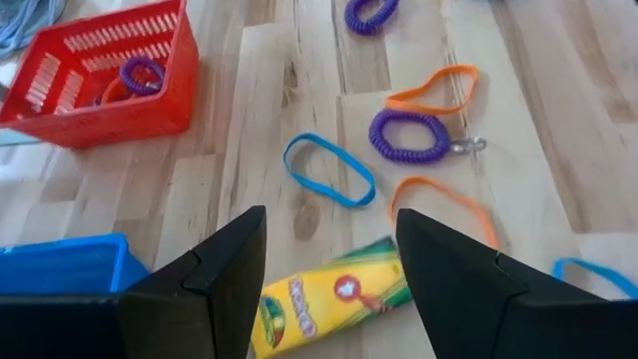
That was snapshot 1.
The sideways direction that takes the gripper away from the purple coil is left.
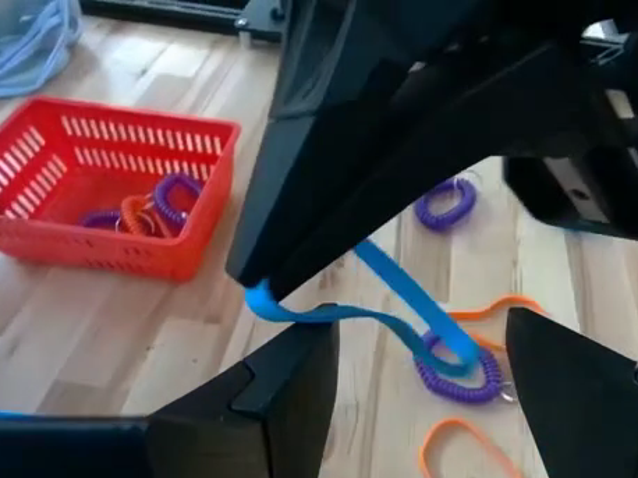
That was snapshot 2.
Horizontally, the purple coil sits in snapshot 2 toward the right.
